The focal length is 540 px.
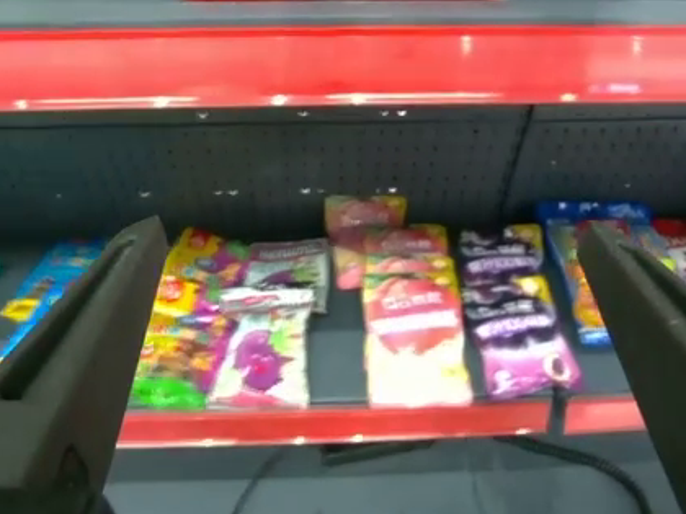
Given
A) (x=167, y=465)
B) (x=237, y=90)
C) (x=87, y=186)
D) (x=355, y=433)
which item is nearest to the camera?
(x=237, y=90)

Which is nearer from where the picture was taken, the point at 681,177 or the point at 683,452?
the point at 683,452

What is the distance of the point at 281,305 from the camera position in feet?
2.071

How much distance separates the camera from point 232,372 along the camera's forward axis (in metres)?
0.584

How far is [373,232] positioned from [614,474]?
62.3 centimetres

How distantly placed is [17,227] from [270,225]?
0.347 meters

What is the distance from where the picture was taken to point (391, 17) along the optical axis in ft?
0.948

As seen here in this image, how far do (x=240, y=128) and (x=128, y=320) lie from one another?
0.588m

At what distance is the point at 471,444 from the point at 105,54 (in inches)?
34.41

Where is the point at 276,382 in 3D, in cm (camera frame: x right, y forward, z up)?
(-7.2, 57.8, -13.6)

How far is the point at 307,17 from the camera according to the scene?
0.948 ft

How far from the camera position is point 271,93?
289mm

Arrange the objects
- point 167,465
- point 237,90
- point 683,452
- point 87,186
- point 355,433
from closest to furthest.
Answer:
1. point 683,452
2. point 237,90
3. point 355,433
4. point 87,186
5. point 167,465

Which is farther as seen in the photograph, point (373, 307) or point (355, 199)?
point (355, 199)

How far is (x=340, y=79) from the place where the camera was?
289 mm

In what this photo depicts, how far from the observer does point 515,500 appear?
2.936ft

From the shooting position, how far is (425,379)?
23.40 inches

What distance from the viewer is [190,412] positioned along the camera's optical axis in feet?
1.854

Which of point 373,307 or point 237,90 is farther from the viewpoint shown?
point 373,307

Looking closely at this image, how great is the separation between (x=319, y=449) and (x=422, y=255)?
0.426 meters

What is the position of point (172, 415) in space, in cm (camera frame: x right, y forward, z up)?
(-18.0, 56.4, -16.7)

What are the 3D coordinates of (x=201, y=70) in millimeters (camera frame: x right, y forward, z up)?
(-75, 285, 98)

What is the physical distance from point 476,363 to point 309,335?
0.636 ft
